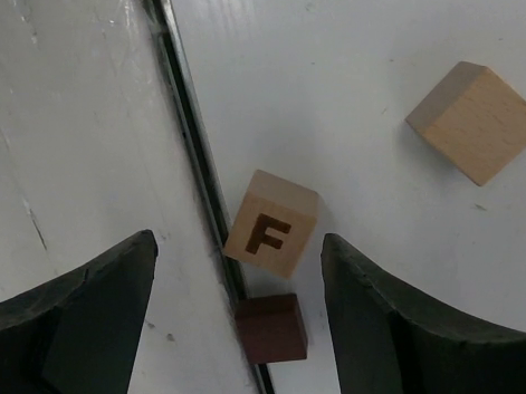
To push the plain tan cube at (477, 123) out of the shot without it ever being centred, should the camera turn right or left?
Left
If the plain tan cube at (477, 123) slides left in the image, does the sideways gap between it and the lettered tan cube at (271, 226) get smaller?
Yes
